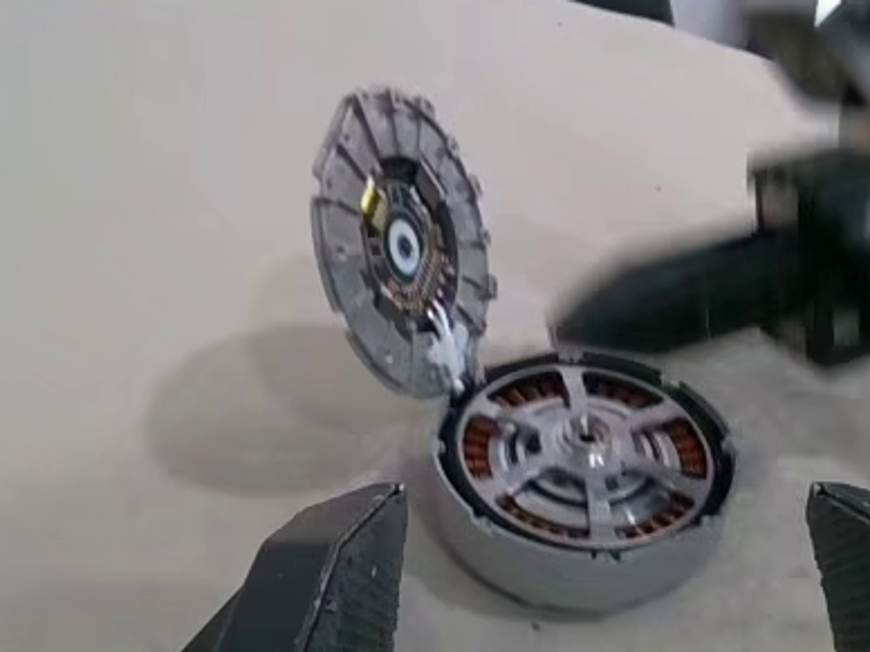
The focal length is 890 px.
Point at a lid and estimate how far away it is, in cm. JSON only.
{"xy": [400, 238], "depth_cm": 23.5}
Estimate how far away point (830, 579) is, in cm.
10.3
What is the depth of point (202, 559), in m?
0.249
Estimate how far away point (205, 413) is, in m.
0.297
